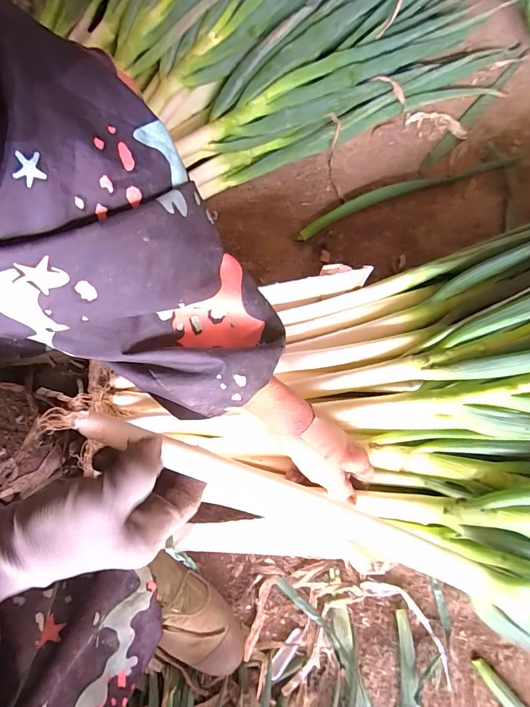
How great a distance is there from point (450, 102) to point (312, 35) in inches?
10.97

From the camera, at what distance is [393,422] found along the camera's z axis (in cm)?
40.3

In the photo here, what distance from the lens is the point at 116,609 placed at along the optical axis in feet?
1.071

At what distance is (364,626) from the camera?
1.590ft

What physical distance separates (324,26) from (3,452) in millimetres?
822

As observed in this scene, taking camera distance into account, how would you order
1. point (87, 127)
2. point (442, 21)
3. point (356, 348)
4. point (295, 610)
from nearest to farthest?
point (87, 127), point (356, 348), point (295, 610), point (442, 21)

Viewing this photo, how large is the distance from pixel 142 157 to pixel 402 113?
66.5cm

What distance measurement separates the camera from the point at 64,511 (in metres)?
0.187

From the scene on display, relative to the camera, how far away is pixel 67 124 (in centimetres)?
17.2

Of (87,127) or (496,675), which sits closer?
(87,127)

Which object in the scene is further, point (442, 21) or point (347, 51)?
point (442, 21)

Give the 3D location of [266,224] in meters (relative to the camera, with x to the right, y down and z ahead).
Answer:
(-0.009, -0.211, 0.655)

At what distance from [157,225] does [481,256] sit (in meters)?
0.405

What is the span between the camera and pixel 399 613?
49.3cm

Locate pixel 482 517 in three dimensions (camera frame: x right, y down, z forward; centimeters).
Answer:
(20.3, 16.3, 37.3)

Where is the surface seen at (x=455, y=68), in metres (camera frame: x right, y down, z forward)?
(0.323, -0.494, 0.758)

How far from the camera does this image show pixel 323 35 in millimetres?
646

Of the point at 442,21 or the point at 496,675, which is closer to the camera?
the point at 496,675

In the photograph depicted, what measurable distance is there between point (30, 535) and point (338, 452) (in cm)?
24.8

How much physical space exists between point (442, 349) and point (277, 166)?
1.461ft

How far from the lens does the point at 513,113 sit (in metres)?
0.775

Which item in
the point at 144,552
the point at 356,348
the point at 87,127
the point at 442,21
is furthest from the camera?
the point at 442,21

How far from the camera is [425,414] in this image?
15.61 inches
